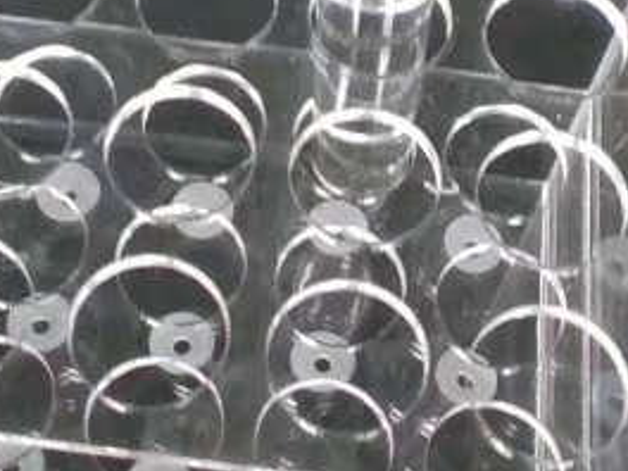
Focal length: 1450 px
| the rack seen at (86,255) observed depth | 25 centimeters |
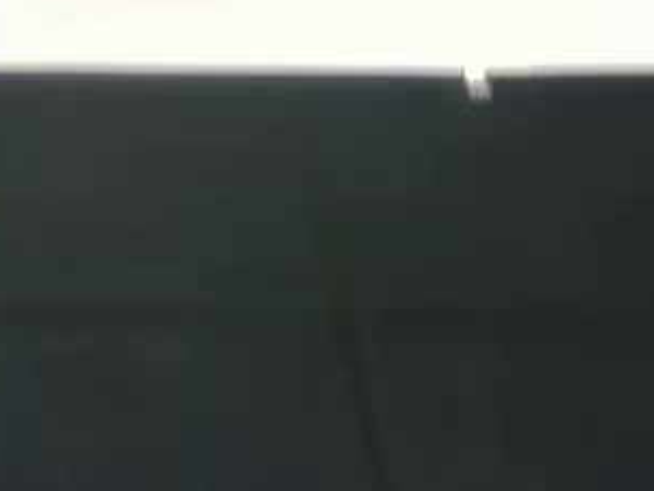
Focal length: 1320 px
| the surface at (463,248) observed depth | 95 centimeters |
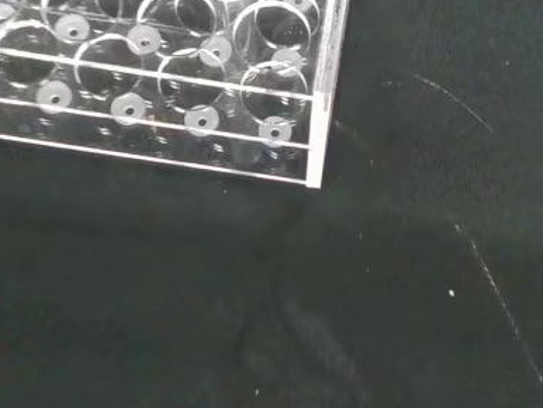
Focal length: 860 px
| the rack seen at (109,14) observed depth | 29 centimeters |
